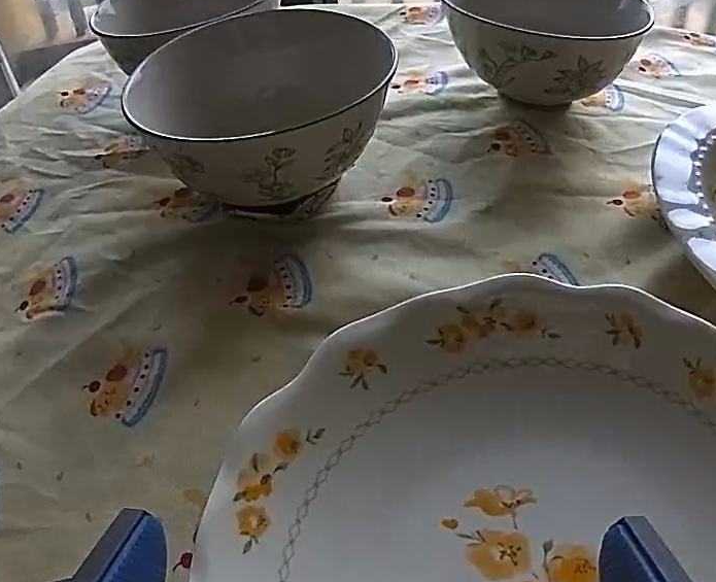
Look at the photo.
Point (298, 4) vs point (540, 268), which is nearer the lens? Point (540, 268) is the nearer one.
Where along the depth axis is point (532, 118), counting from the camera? 362 millimeters, roughly.
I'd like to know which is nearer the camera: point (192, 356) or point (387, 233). That's point (192, 356).
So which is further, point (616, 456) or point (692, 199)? Point (692, 199).
